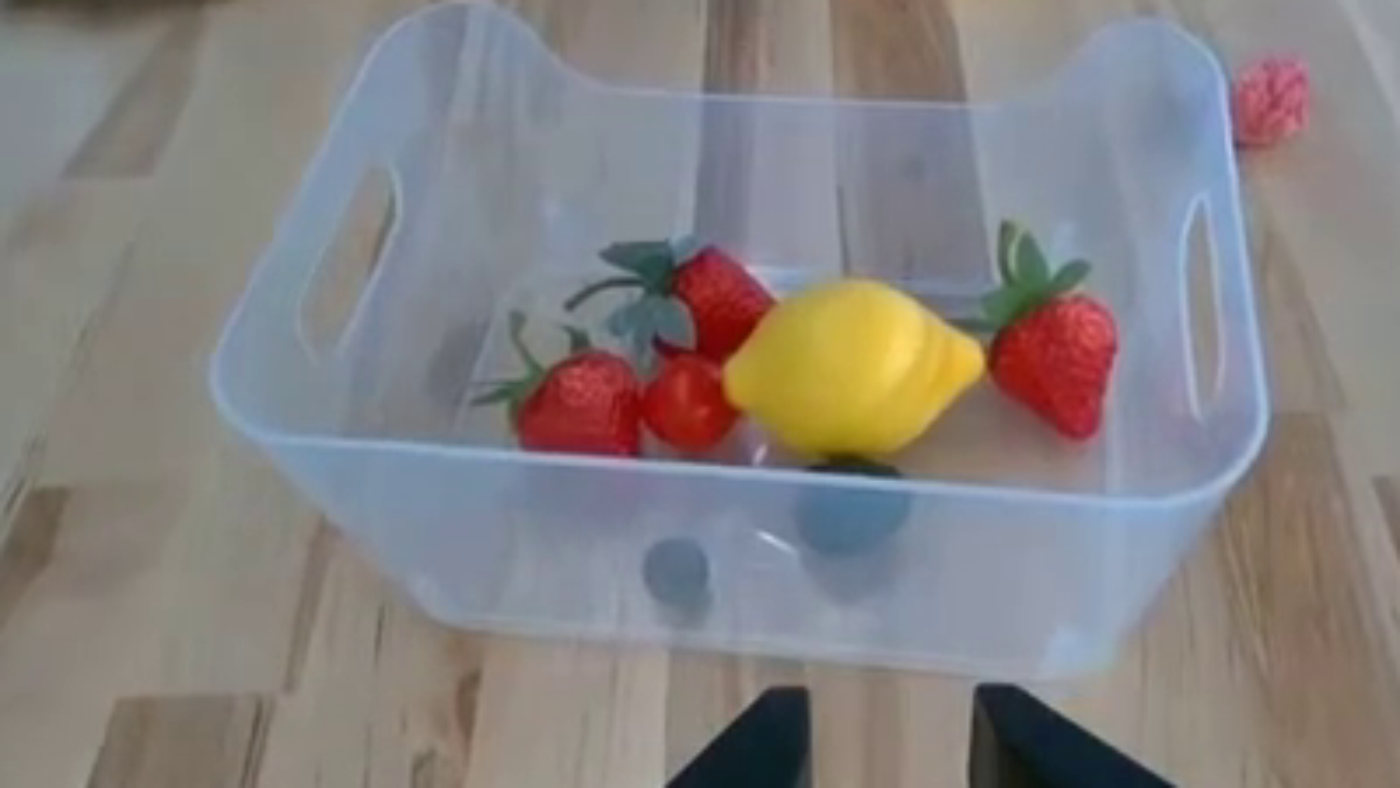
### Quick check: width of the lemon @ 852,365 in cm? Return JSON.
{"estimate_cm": 4.5}

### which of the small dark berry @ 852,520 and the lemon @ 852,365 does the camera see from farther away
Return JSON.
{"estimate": "lemon"}

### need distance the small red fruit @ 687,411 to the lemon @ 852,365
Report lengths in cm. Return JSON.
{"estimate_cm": 4.5}

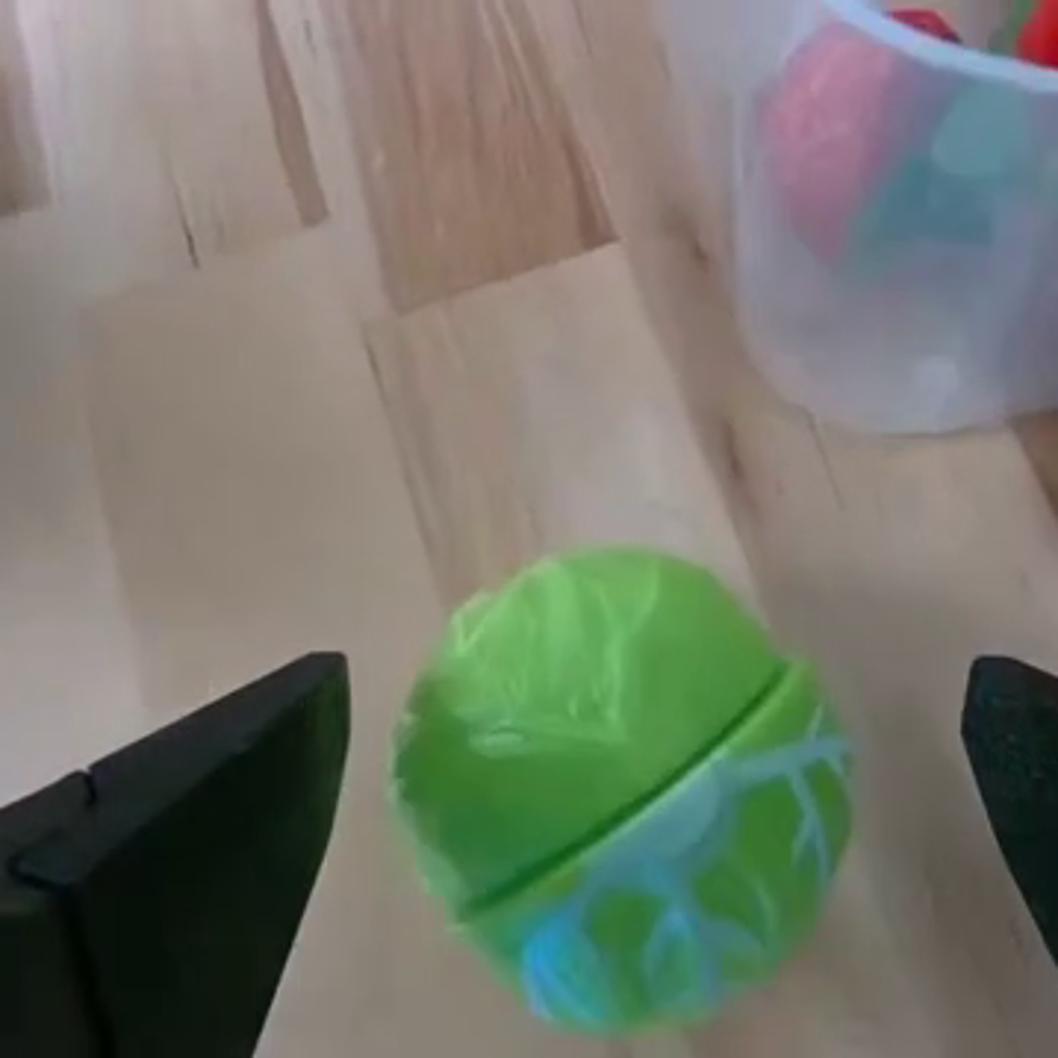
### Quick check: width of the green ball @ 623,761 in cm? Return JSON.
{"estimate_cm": 4.9}

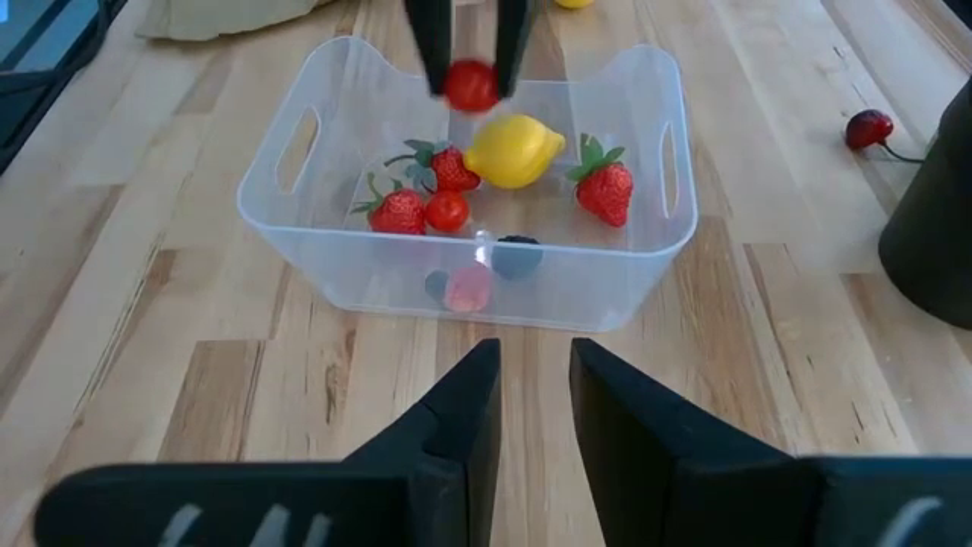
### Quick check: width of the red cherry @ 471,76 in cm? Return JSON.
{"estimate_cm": 2.1}

